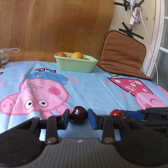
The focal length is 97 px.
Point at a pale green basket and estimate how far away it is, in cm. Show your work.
Location: (75, 64)
Opposite edges: (56, 60), (95, 64)
Apparent size = sqrt((95 - 56)^2 + (64 - 60)^2) = 39 px
Real size ≈ 14.8 cm
Distance = focal length * real size / apparent size = 97 * 14.8 / 39 = 36.8 cm
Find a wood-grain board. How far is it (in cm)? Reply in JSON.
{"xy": [46, 28], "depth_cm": 38.7}
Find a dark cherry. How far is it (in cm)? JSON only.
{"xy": [79, 115], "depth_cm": 14.3}
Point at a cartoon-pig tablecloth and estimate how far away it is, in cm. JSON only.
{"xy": [90, 87], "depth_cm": 27.0}
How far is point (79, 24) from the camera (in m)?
0.408
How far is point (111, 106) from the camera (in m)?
0.209
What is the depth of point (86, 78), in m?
0.321
